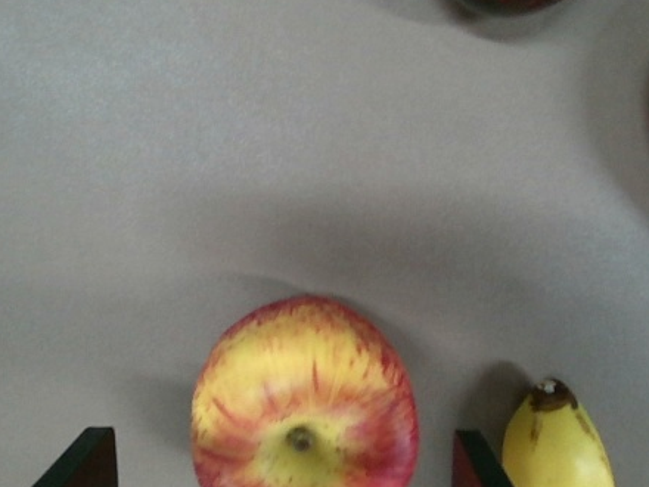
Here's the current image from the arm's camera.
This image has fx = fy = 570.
Q1. Depth estimate for pixel <443, 108>, please. (Unit: centimeters) Roughly is fine. Answer in JSON.
A1. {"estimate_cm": 21}

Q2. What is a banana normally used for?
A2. A banana is normally eaten as food.

Q3. In this image, is the spot @ <304, 422> over 10 centimetres away from the camera? Answer in JSON.
A3. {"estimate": true}

Q4. If I'm looking through this camera, how far away is pixel <573, 163>, in centimeters? Roughly is fine. Answer in JSON.
A4. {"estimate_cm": 21}

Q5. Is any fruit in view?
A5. Yes, there is fruit in view.

Q6. I'd like the distance from the camera to pixel <238, 18>. (Unit: centimeters) Roughly is fine. Answer in JSON.
A6. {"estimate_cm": 21}

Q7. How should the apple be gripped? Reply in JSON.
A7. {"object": "apple", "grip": "around its sides", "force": "gentle", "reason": "avoid bruising"}

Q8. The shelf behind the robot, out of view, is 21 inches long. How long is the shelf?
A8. 21 inches.

